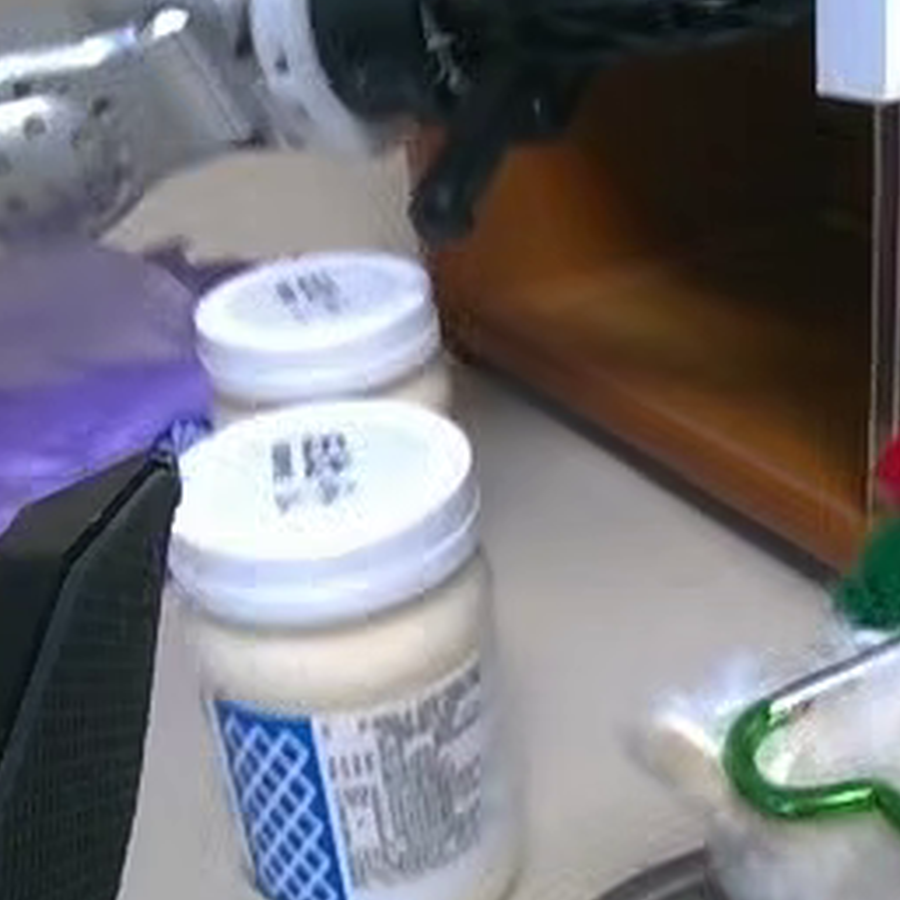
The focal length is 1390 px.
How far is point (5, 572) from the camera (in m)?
0.087
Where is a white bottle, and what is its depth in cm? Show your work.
Position in the image: (327, 569)
Opposite edges: (208, 703), (489, 665)
Size in the image = sqrt((489 - 208)**2 + (703 - 665)**2) = 284 px
True size ~ 4.9 cm
Distance from the camera = focal length * true size / size in the image = 1390 * 4.9 / 284 = 24.0 cm
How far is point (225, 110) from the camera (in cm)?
33.4
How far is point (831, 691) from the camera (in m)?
0.183
